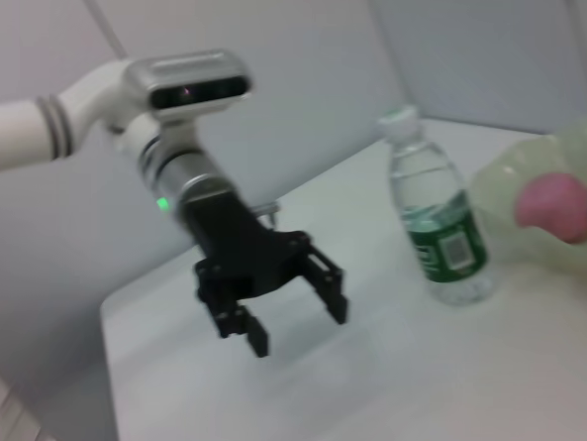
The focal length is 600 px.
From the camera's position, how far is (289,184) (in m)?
0.979

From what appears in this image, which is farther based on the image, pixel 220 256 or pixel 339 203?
pixel 339 203

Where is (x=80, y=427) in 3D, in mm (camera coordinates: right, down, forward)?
(-335, 326, 963)

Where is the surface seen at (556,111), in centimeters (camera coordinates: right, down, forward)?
(30.9, -12.8, 70.2)

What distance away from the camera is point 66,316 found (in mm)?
910

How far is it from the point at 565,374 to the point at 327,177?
58.0 cm

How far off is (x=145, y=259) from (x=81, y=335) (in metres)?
0.148

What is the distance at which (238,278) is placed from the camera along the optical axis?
1.427 feet

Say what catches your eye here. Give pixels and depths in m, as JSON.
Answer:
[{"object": "bottle", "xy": [437, 226], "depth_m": 0.487}, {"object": "peach", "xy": [555, 204], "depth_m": 0.509}]

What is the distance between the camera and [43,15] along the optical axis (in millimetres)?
805

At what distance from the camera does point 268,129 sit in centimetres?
94.5

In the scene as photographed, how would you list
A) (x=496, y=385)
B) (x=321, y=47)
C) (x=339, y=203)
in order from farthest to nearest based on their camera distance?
(x=321, y=47)
(x=339, y=203)
(x=496, y=385)

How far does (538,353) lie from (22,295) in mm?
721

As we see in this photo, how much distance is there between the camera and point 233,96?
474 mm

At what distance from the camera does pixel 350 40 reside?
37.56 inches

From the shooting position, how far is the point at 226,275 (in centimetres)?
42.8

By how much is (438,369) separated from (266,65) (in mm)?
594

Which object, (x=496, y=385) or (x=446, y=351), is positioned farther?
(x=446, y=351)
